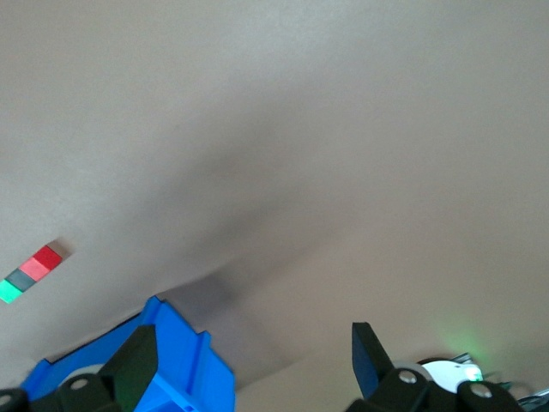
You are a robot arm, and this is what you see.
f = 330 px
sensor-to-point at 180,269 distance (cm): 57.0
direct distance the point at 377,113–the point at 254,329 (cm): 43.8
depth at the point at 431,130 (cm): 49.0
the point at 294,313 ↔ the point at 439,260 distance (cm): 27.6
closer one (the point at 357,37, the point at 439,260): point at 357,37
